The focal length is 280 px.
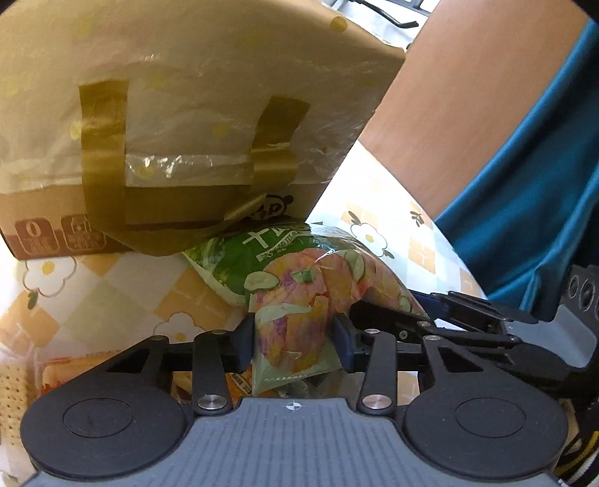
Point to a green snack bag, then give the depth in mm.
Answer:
[296, 284], 128 mm

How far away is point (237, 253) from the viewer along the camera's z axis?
0.159 meters

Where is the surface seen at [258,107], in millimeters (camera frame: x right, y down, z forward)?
(-19, -71, 123)

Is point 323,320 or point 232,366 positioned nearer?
point 232,366

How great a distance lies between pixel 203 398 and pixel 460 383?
68 mm

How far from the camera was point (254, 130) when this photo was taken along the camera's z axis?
131 mm

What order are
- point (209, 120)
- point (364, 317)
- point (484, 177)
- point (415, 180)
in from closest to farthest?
point (209, 120)
point (364, 317)
point (484, 177)
point (415, 180)

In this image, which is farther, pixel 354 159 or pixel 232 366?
pixel 354 159

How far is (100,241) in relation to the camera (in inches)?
5.89

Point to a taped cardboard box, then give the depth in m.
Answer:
(180, 123), 0.110 m

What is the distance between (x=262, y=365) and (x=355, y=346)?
1.63 inches

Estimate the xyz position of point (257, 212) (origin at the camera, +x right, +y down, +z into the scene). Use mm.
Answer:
(-25, -26, 177)

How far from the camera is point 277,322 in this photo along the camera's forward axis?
0.386 feet

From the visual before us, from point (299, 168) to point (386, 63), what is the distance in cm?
8.4

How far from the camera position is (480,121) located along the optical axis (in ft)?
1.198

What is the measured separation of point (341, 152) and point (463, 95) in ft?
1.330

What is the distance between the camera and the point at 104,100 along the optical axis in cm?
8.4

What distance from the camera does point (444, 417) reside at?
50 millimetres

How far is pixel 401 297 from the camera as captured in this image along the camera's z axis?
6.16 inches
